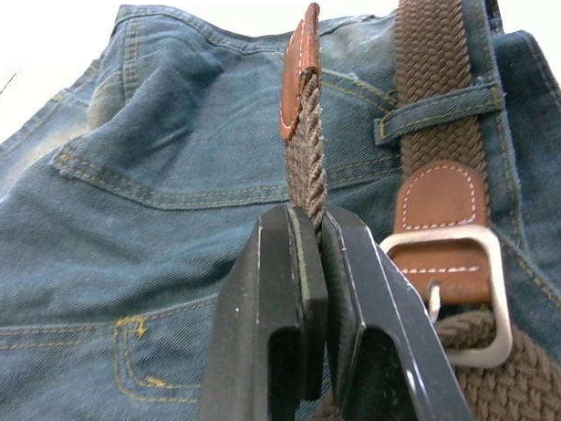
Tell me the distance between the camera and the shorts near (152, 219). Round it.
~0.15 metres

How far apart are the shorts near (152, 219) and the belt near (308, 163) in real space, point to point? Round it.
~0.09 metres

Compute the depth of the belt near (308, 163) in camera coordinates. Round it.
~0.08 metres

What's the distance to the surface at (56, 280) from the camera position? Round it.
~0.13 metres

